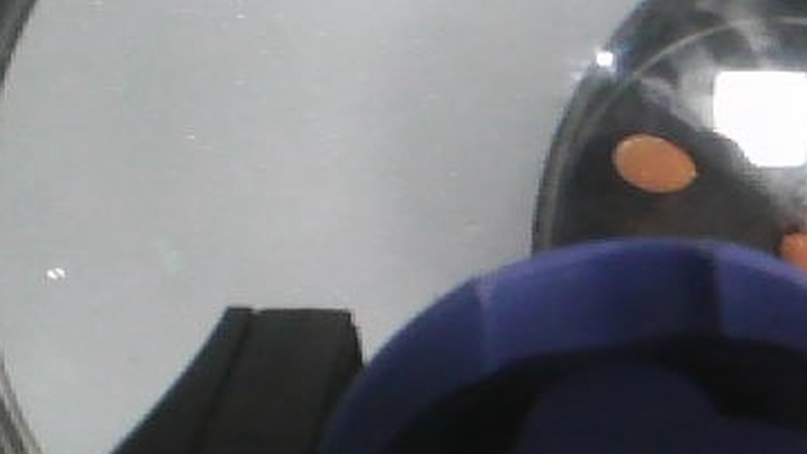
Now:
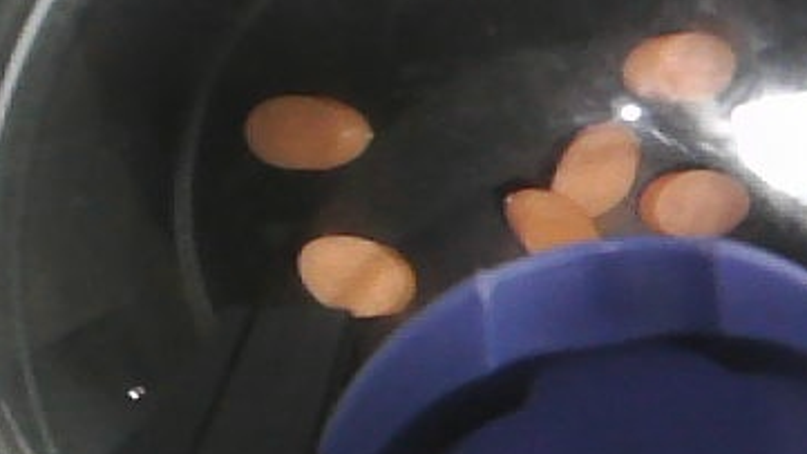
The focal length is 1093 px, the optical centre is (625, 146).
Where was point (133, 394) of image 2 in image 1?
hidden
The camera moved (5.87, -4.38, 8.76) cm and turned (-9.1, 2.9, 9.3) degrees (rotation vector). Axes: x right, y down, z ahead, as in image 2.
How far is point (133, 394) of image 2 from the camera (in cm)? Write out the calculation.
In image 1: hidden, so can't triangulate
Estimated depth ≈ 18.0 cm
